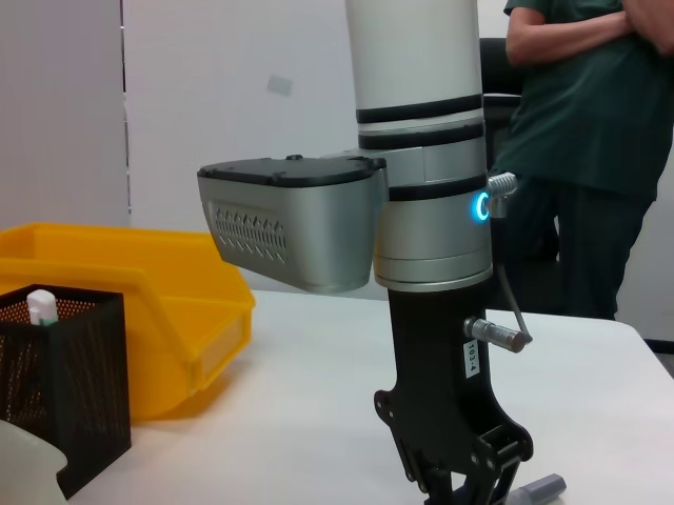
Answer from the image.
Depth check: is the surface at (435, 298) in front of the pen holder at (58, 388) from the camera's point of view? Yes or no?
Yes
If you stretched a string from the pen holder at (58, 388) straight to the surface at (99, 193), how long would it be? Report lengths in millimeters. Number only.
454
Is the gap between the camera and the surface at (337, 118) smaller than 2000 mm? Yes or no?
Yes
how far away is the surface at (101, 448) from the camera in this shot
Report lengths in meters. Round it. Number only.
0.41
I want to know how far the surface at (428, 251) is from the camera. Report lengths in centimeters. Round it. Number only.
26
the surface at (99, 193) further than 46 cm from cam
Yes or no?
Yes
